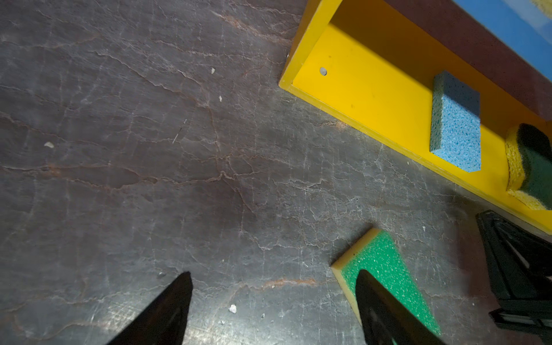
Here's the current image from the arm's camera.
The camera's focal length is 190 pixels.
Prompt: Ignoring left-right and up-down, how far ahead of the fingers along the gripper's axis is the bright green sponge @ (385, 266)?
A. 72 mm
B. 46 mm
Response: A

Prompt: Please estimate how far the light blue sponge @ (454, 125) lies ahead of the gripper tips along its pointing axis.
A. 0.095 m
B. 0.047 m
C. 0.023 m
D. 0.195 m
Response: D

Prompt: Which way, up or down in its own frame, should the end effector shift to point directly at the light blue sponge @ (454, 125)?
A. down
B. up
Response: B

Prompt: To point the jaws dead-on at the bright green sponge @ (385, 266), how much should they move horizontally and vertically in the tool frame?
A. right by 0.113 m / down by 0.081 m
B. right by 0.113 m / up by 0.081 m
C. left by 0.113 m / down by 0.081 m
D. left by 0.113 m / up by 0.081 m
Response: A

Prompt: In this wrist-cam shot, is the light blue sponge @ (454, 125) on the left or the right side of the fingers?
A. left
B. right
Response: B

